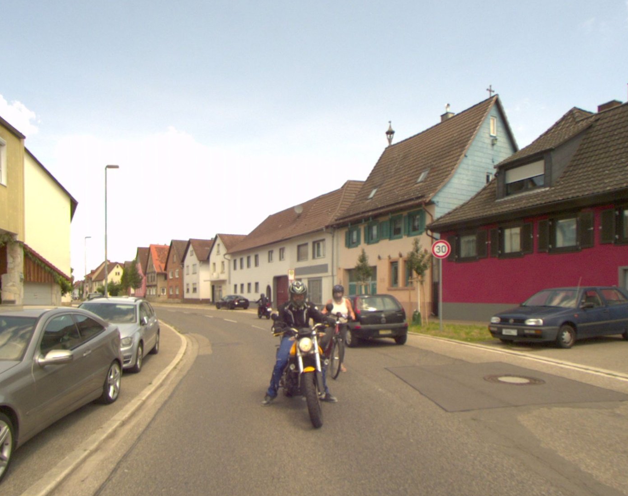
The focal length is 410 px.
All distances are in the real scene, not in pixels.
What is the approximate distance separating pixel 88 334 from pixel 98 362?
1.67ft

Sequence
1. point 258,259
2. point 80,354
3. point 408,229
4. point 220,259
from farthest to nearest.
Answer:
point 220,259, point 258,259, point 408,229, point 80,354

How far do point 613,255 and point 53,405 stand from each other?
640 inches

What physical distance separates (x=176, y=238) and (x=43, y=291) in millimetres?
52950

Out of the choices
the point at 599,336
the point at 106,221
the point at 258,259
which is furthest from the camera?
the point at 258,259

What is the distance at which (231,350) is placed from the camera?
11.7 m

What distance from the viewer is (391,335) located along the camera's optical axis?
385 inches

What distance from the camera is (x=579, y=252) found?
1545 centimetres

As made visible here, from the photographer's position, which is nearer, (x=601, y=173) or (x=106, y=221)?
(x=601, y=173)

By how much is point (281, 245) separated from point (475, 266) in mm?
20266

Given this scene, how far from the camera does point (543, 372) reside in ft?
26.2

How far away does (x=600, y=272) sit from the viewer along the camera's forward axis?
14753 mm

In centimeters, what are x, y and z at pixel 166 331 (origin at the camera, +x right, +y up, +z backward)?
(-686, -384, -1807)

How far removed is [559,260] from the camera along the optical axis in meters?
16.0

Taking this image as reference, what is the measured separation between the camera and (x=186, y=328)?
19768 millimetres

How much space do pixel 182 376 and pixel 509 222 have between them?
47.4 feet

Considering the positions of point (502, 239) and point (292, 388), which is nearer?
point (292, 388)

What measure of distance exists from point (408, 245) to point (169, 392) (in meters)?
18.2

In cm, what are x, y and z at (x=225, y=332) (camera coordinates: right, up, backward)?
(-397, -372, -1746)

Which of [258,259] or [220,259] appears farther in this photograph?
[220,259]

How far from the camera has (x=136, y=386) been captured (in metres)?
7.03

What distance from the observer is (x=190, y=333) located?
702 inches

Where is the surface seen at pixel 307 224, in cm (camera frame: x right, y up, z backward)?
(-76, 179, -3374)
